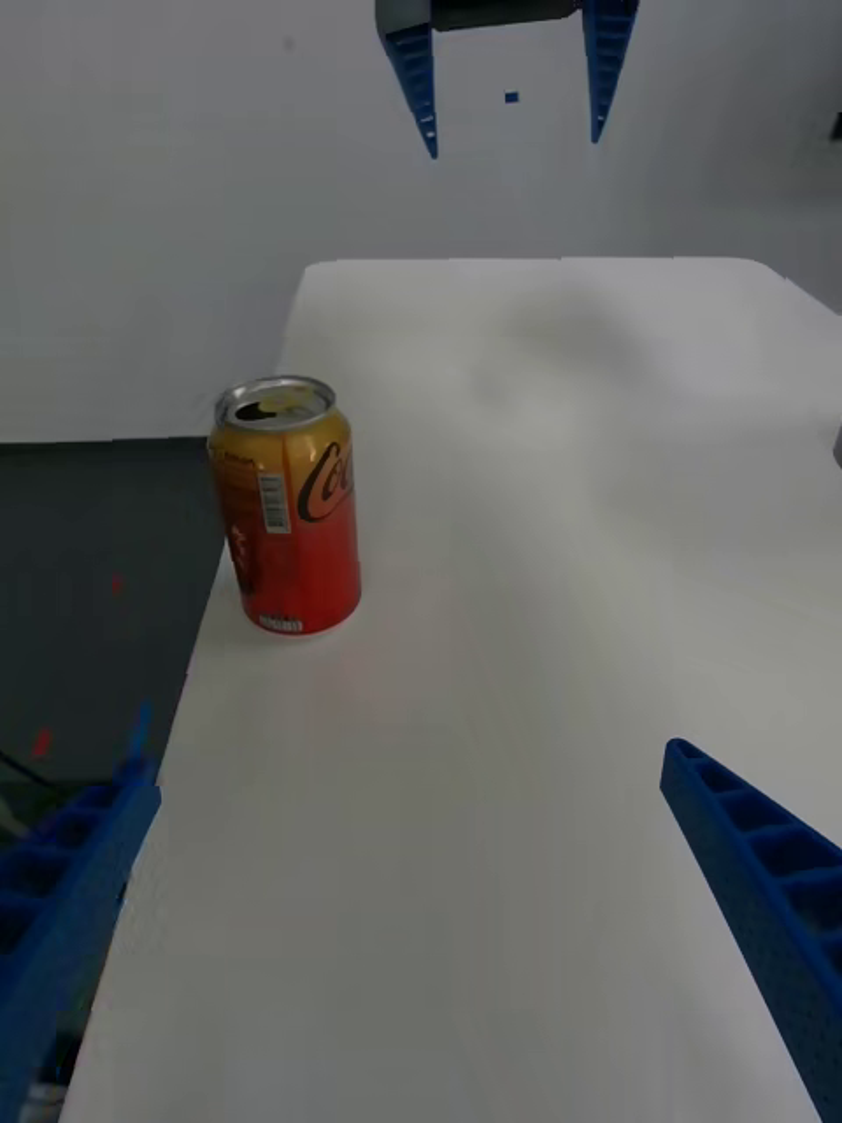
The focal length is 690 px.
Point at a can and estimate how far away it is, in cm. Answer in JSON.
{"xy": [285, 469], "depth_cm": 29.3}
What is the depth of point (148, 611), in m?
1.513
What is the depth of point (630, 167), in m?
1.625
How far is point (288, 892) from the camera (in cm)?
25.3
